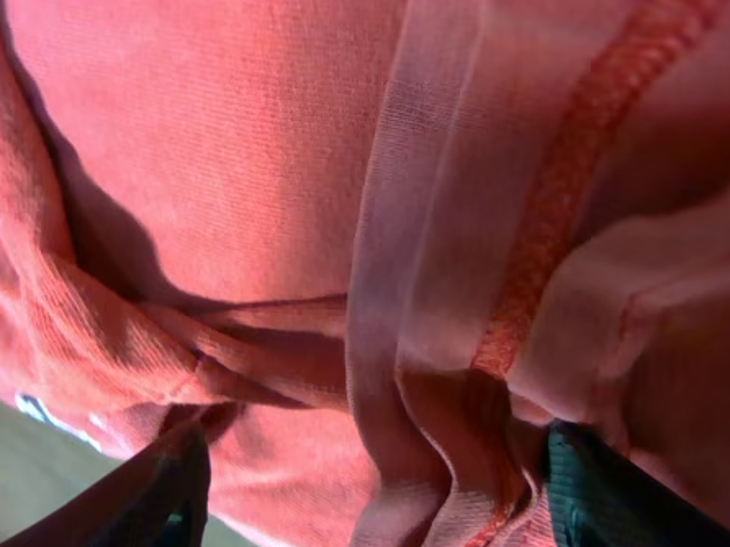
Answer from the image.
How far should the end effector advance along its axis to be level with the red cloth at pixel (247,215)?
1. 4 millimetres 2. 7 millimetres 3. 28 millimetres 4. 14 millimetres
3. 28 millimetres
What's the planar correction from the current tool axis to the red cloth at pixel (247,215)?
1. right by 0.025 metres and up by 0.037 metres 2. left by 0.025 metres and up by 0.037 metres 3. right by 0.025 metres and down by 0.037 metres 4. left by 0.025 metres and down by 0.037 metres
2. left by 0.025 metres and up by 0.037 metres
